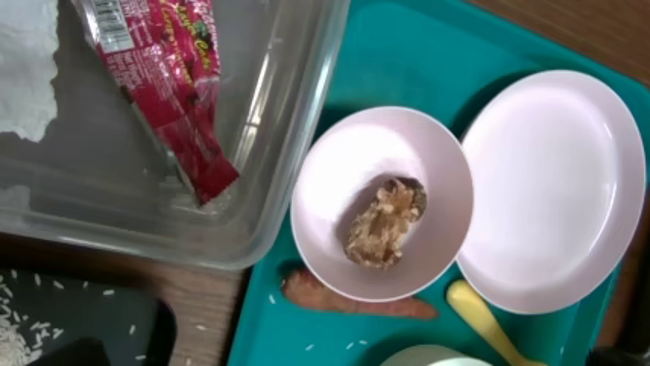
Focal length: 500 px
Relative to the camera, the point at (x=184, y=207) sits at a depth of 0.299 m.
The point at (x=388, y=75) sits 0.335 m from the camera.
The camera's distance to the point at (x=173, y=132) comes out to 0.274 m.
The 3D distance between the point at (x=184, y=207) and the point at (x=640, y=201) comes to 0.356 m.
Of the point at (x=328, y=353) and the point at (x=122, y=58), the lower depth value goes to the point at (x=122, y=58).
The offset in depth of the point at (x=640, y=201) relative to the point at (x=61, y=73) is 0.121 m.
